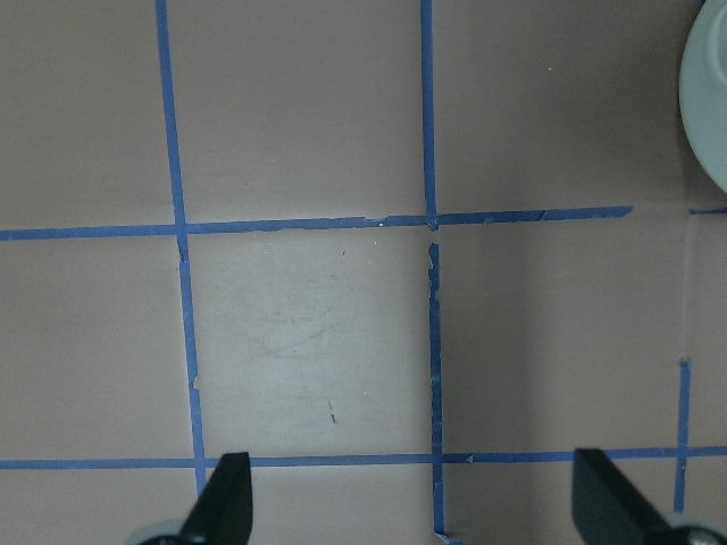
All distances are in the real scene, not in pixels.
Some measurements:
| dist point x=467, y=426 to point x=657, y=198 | 27.9 centimetres |
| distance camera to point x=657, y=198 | 48.3 centimetres |
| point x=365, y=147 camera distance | 48.6 centimetres |
